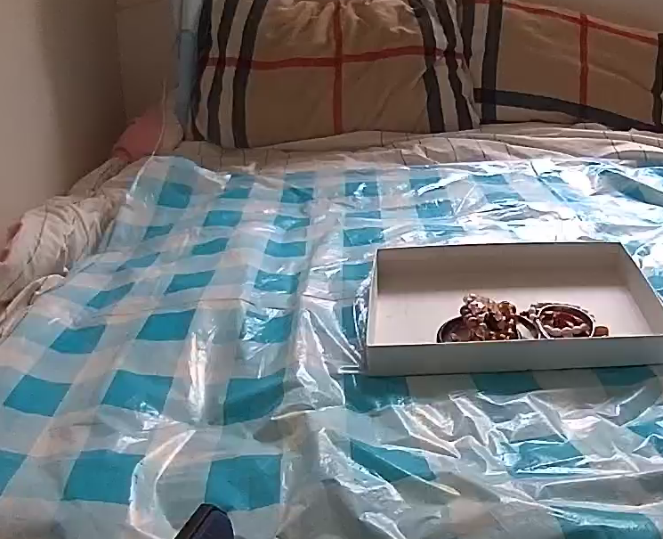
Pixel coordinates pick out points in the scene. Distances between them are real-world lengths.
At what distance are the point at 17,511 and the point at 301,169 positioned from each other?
84.4cm

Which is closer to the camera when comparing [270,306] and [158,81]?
[270,306]

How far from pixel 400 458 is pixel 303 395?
0.122m

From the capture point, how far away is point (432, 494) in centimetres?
31.2

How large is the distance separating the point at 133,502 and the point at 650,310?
50.5 cm

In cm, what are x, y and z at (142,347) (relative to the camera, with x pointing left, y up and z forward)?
(19.4, -7.2, 53.2)

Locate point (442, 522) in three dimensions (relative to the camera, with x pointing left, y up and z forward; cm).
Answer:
(-6.1, -14.5, 28.8)

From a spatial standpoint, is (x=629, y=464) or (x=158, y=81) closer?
(x=629, y=464)

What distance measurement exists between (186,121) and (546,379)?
40.66 inches

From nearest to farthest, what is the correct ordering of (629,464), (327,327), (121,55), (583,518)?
1. (583,518)
2. (629,464)
3. (327,327)
4. (121,55)

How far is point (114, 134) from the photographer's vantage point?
1368mm

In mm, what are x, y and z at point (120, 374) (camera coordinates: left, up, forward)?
(203, -90, 487)

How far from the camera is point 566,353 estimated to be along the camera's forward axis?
1.471ft

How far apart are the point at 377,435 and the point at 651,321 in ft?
1.020

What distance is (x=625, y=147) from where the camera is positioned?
97.7 centimetres

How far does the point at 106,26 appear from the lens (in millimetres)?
1287

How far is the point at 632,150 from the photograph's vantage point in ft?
3.155

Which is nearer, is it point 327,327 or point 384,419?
point 384,419

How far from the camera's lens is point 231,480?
36.9 centimetres

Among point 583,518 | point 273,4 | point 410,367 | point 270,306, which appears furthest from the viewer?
point 273,4

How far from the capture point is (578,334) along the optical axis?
0.488 m

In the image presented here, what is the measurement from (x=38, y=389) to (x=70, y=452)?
0.122 meters

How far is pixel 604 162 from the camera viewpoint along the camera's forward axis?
964 mm
